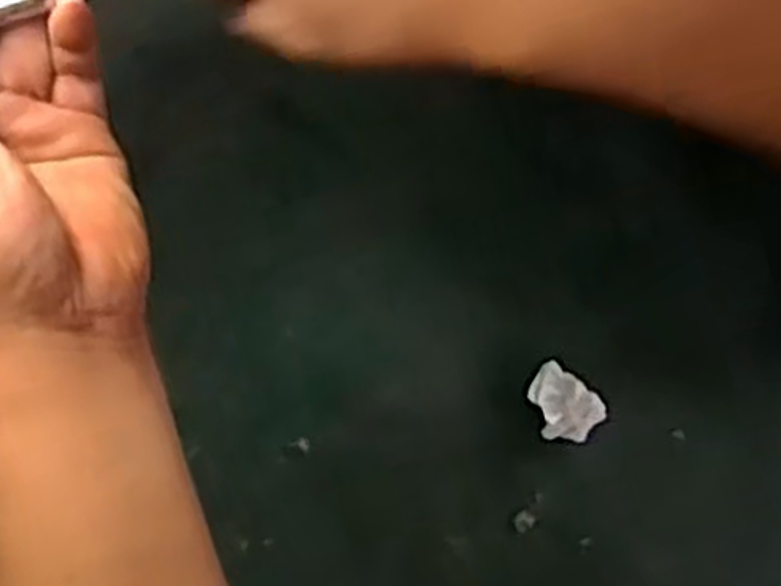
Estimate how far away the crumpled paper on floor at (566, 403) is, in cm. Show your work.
Edges: (529, 382), (593, 434)
Actual size ≈ 7.9 cm
Apparent size = √((593 - 529)² + (434 - 382)²) = 82 px
Focal length ≈ 1110 px
Distance = focal length · actual size / apparent size = 1110 · 7.9 / 82 = 106.9 cm
